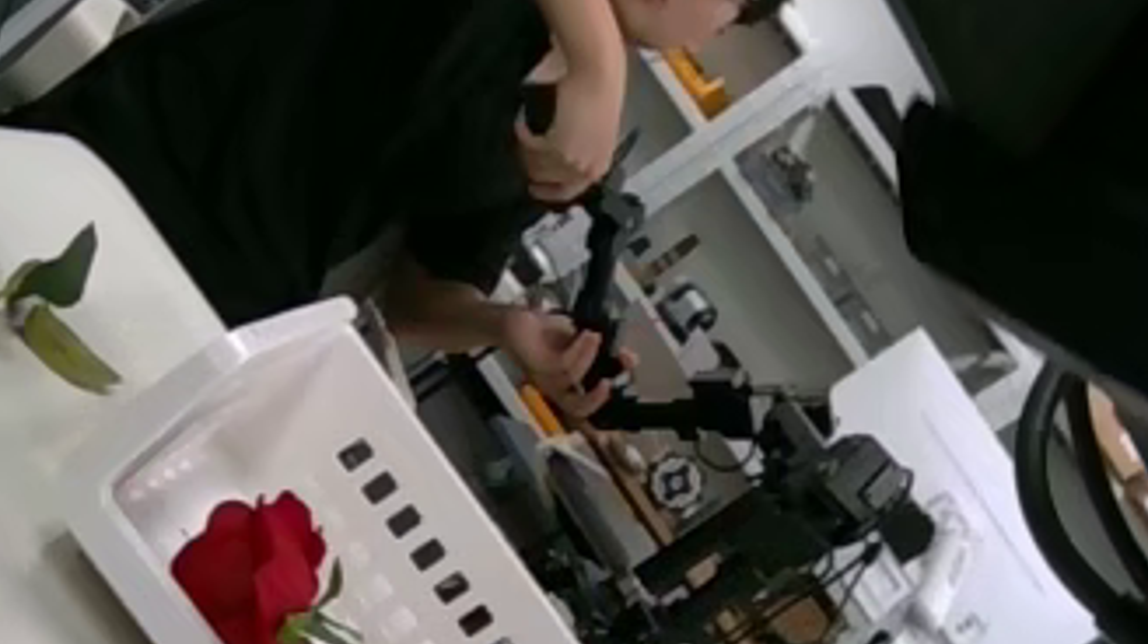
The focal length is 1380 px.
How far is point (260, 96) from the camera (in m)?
1.311
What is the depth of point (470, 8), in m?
1.293
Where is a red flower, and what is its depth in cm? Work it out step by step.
Pixel: (246, 575)
Endpoints: (211, 621), (320, 538)
Size in pixels = √((320 − 211)² + (621 − 538)²) = 137 px
Real size ≈ 6.5 cm
Distance = focal length × real size / size in pixels = 1380 × 6.5 / 137 = 65.5 cm
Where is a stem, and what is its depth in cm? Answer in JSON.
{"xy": [316, 628], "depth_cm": 64.8}
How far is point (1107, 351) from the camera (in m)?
0.162
